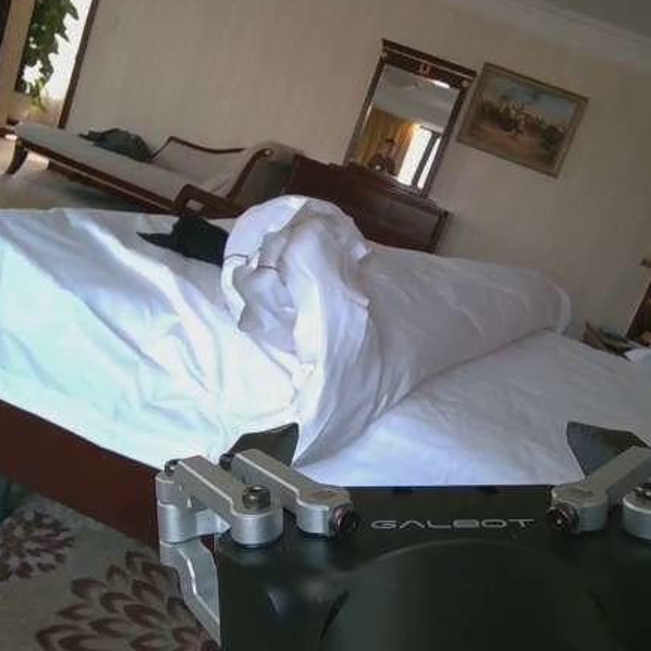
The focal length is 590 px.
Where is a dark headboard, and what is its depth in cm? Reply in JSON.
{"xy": [397, 217], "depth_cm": 407.2}
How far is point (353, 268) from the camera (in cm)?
115.3
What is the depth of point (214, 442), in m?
0.92
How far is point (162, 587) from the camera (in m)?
1.20
